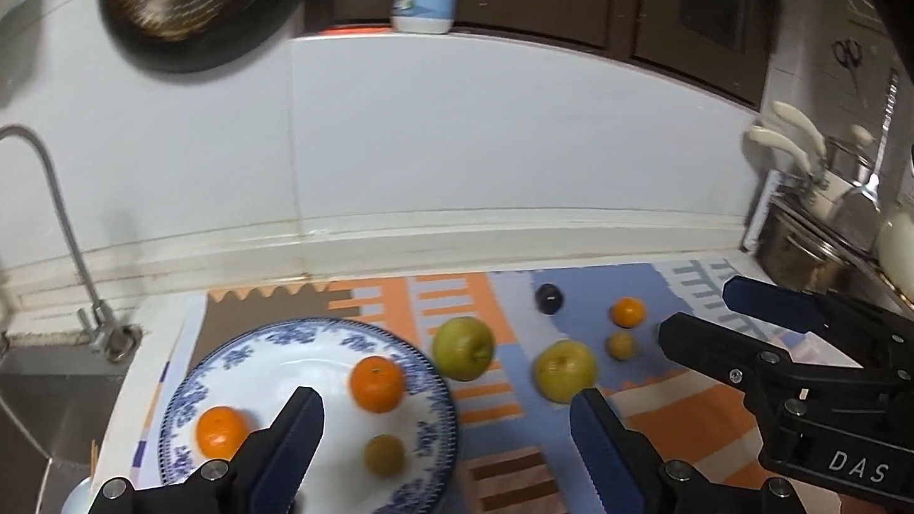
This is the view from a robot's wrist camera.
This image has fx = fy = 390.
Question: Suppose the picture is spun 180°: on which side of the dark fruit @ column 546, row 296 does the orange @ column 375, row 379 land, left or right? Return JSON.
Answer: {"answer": "right"}

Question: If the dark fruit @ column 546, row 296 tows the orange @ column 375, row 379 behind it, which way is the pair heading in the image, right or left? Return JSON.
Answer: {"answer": "right"}

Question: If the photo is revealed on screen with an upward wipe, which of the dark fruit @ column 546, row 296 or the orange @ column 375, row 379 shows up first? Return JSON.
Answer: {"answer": "the orange"}

